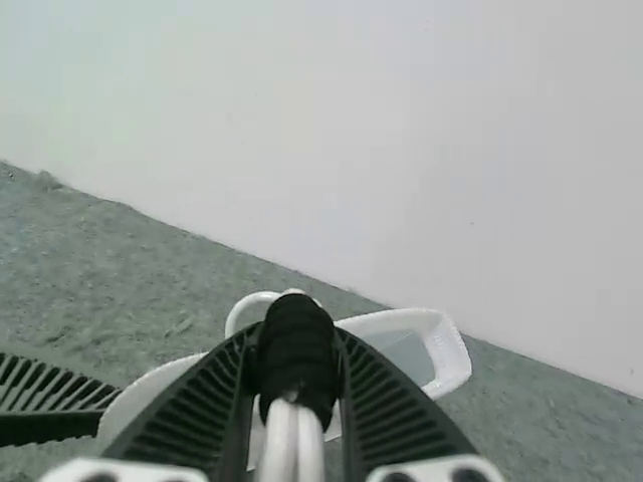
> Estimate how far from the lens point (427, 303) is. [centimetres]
approx. 51.9cm
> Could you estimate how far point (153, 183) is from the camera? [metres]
approx. 0.534m
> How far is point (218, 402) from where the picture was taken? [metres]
approx. 0.097m
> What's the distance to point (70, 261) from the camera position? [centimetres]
approx. 45.0cm
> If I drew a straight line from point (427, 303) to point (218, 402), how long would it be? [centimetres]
approx. 44.4cm
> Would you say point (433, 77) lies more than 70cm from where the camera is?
nope
